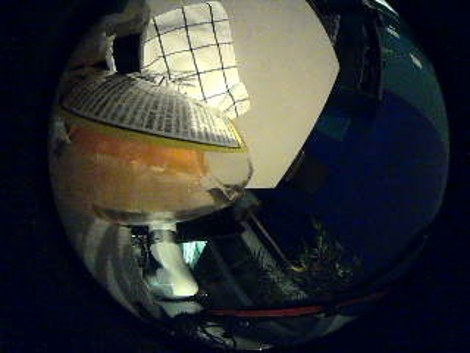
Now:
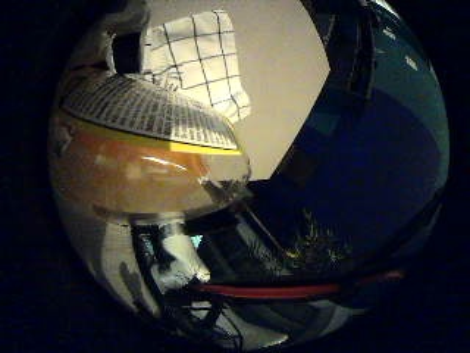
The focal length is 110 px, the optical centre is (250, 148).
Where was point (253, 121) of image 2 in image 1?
[254, 118]
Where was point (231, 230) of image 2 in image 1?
[235, 237]
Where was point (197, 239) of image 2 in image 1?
[202, 243]
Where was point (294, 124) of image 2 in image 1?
[304, 125]
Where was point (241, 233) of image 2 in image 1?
[246, 241]
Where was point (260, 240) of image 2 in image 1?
[265, 250]
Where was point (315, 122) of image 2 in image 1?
[326, 125]
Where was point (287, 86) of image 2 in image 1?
[294, 81]
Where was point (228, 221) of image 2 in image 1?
[233, 228]
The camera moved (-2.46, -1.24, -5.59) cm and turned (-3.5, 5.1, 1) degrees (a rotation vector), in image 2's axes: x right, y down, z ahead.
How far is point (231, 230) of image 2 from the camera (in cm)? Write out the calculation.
In image 1: (235, 237)
Lens distortion: too large to triangulate
Depth by eye: about 249.5 cm
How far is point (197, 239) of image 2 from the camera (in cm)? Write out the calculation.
In image 1: (202, 243)
Lens distortion: too large to triangulate
Depth by eye: about 211.7 cm
